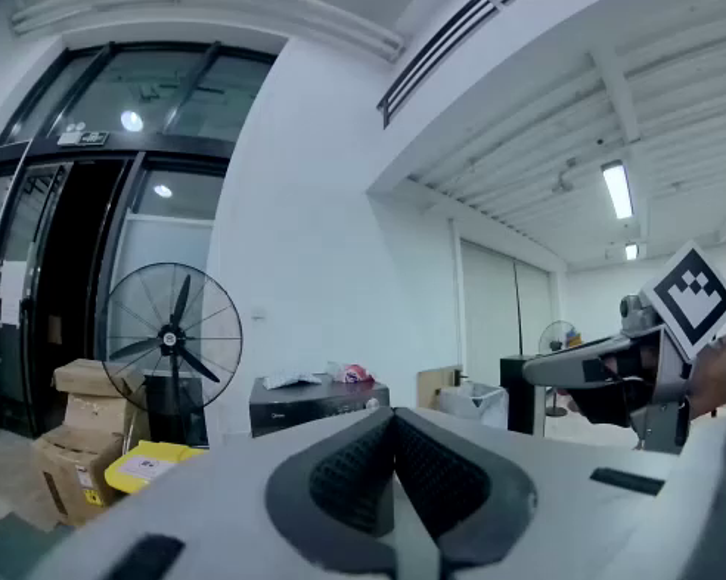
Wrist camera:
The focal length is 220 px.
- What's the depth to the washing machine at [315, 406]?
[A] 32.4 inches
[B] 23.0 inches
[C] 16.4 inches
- A
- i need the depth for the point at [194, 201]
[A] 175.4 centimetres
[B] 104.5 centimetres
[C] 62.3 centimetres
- A
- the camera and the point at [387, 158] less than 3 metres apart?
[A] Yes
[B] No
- A
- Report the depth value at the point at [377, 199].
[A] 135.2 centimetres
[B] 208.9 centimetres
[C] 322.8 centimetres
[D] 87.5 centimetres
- B
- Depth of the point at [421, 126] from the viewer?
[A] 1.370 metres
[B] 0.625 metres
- A
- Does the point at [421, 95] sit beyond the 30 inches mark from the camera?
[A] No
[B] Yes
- B
